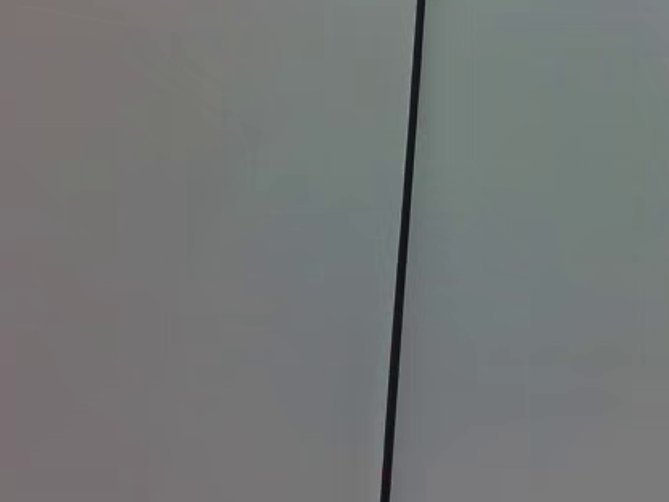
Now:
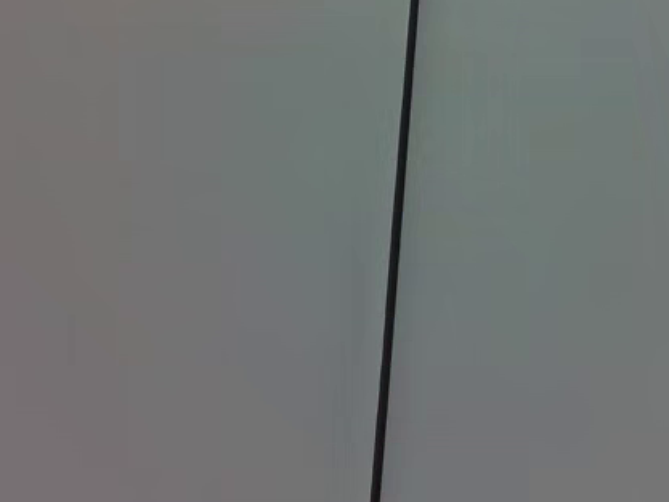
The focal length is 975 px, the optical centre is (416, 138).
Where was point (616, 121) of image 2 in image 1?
[607, 252]
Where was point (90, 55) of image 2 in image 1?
[103, 193]
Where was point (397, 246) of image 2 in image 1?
[396, 377]
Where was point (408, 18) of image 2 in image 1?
[406, 154]
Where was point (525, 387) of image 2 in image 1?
out of view
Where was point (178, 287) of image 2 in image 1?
[183, 422]
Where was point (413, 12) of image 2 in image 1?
[410, 147]
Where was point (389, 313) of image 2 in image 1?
[388, 446]
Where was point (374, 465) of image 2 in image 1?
out of view
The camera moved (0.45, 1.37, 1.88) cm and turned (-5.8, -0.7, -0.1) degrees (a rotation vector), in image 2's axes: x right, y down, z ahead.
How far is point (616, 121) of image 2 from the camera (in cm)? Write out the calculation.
In image 1: (607, 252)
Lens distortion: small
Corrected for the turn = (607, 252) rotated by (5.8, 0.7, 0.1) degrees = (618, 153)
Shift in y = 153 - 121 = 32 px
Pixels from centre = 153 - 138 = 15 px
Depth = (focal length * move down - pixels from centre * move ahead) / shift = (975 * 1.37 - 15 * 1.88) / 32 = (1335.75 - 28.2) / 32 = 1307.55 / 32 = 40.9 cm
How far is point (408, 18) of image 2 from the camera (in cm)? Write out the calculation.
In image 1: (406, 154)
Lens distortion: small
Corrected for the turn = (406, 154) rotated by (5.8, 0.7, 0.1) degrees = (418, 55)
Shift in y = 55 - 18 = 37 px
Pixels from centre = 55 - 138 = -83 px
Depth = (focal length * move down - pixels from centre * move ahead) / shift = (975 * 1.37 - (-83) * 1.88) / 37 = (1335.75 - (-156.04)) / 37 = 1491.79 / 37 = 40.3 cm
